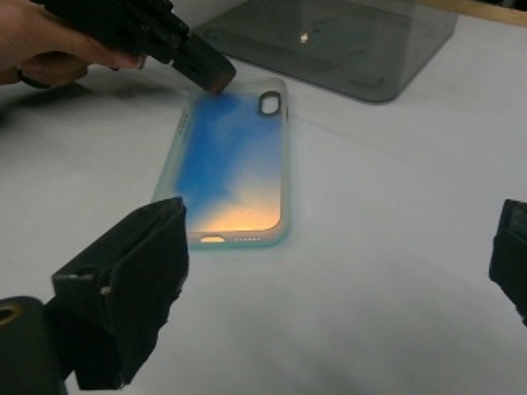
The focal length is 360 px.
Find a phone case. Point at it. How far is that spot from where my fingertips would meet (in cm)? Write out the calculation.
Where the fingertips would meet: at (330, 217), depth ≈ 11.2 cm
Phone case: at (226, 163), depth ≈ 23.0 cm
Forward = object depth - fingertip depth = 23.0 - 11.2 = 11.8 cm
Right of the fingertips ≈ -5.8 cm
Down from the fingertips ≈ -2.8 cm
Distance = sqrt(forward^2 + right^2 + down^2) = sqrt(11.8^2 + (-5.8)^2 + (-2.8)^2) = 13.4 cm
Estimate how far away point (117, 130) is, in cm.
25.7
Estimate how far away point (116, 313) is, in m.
0.060
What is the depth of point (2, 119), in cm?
27.0
